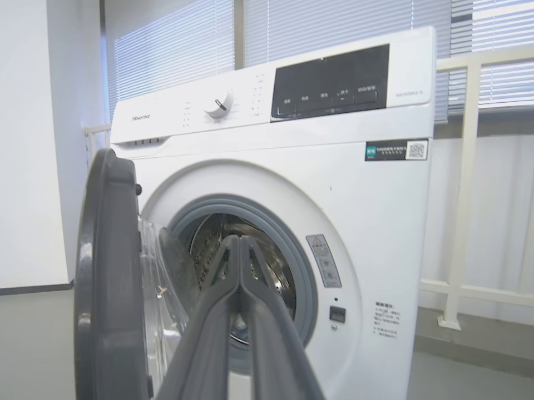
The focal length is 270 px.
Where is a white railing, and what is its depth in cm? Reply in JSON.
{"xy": [527, 53], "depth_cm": 77.4}
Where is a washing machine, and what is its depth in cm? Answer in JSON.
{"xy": [277, 149], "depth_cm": 37.1}
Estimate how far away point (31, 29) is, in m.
1.307
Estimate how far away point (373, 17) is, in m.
1.037
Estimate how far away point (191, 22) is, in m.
1.467
